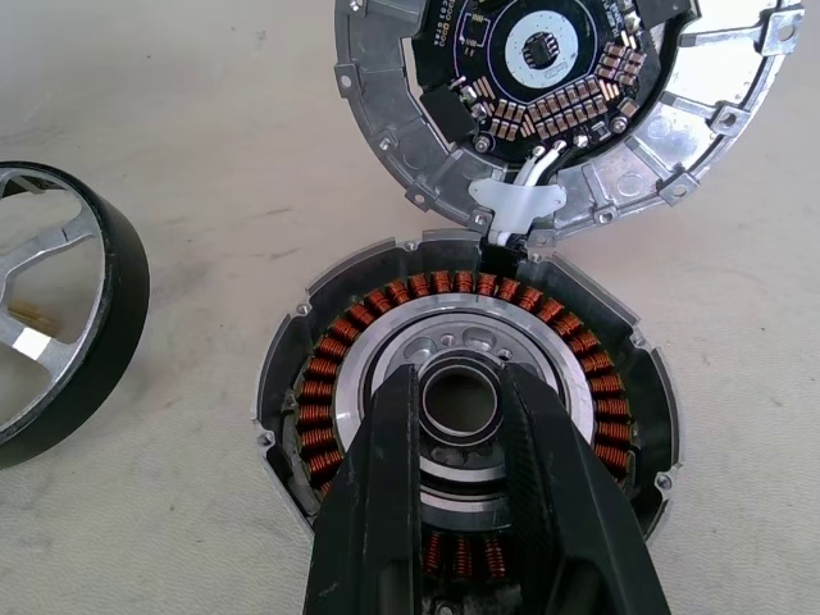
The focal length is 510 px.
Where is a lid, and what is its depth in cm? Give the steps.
Position in the image: (540, 121)
Edges: (359, 123), (747, 123)
Size in pixels = 747 - 359 = 388 px
Real size ≈ 8.5 cm
Depth = focal length * real size / size in pixels = 510 * 8.5 / 388 = 11.2 cm
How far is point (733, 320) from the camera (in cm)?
15.5
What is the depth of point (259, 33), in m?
0.249
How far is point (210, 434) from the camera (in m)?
0.135
